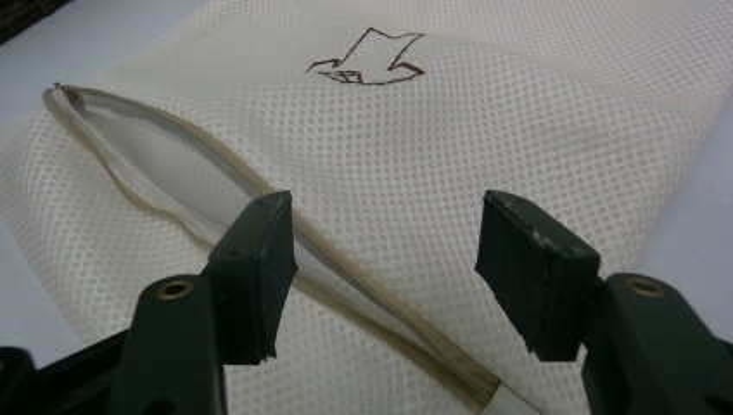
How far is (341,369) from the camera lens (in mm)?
131

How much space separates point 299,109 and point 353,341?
0.094m

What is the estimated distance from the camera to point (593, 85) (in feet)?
0.534

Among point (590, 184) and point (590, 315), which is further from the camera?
point (590, 184)

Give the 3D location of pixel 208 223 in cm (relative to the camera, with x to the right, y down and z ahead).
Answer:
(-7.1, 0.7, 16.9)

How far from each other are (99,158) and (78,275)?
62mm

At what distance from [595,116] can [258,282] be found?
155 mm

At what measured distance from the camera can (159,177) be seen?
17.9cm

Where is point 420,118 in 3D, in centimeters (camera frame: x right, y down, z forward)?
(2.4, -3.9, 16.2)

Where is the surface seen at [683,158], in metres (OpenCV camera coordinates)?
(0.130, -0.020, 0.151)

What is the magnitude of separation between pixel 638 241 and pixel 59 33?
14.46 inches

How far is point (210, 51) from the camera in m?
0.224

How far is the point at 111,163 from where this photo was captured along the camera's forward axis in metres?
0.180

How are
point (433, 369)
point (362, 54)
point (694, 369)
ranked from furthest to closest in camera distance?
point (362, 54), point (433, 369), point (694, 369)

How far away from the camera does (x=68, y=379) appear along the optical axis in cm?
6.2

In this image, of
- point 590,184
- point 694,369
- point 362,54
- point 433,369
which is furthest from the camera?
point 362,54

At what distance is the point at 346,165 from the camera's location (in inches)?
5.89

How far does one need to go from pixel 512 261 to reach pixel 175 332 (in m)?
0.070

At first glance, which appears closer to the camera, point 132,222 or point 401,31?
point 132,222

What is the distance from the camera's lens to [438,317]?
12.0 cm

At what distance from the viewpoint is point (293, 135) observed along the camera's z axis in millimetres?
151

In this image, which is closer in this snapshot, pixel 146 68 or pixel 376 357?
pixel 376 357

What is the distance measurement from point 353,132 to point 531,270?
0.097m
